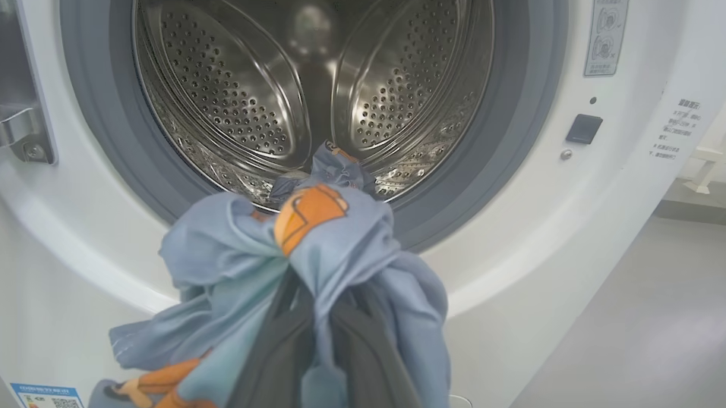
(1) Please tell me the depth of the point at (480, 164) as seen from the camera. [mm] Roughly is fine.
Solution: 320
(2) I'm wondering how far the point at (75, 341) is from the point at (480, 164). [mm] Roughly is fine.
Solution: 401
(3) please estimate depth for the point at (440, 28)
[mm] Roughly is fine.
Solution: 604
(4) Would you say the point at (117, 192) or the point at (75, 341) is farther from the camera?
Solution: point at (75, 341)
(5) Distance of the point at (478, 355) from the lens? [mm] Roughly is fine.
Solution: 416
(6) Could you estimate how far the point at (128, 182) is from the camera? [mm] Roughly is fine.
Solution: 269
